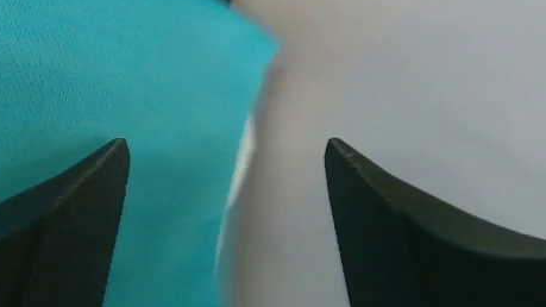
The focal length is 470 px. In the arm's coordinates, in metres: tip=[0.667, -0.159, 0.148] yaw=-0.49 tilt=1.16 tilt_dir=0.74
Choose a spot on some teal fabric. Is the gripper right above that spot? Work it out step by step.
Teal fabric: pixel (19, 41)
Going straight down, the gripper lands at: (155, 151)
Offset right in the image ≈ -0.057 m
Offset up in the image ≈ 0.032 m
Image right, in the arm's axes = (cos(yaw), sin(yaw)) = (cos(-0.49), sin(-0.49)) = (0.882, -0.471)
Image up, in the arm's axes = (-sin(yaw), cos(yaw)) = (0.471, 0.882)
Move = offset right * image right + offset up * image up = -0.057 * (0.882, -0.471) + 0.032 * (0.471, 0.882) = (-0.035, 0.055) m
New position = tip + move = (0.667, -0.159) + (-0.035, 0.055) = (0.632, -0.104) m
Length of the move = sqrt((-0.035)^2 + 0.055^2) = 0.065 m
Lined up (within 0.02 m)? 0.065 >= 0.02, so no
